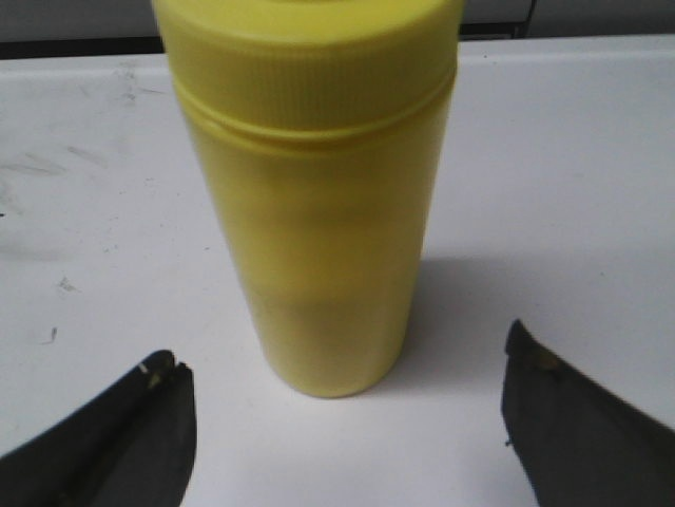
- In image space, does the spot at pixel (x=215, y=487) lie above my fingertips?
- No.
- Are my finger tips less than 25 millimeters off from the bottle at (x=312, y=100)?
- No.
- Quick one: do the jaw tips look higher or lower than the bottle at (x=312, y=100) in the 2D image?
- Lower.
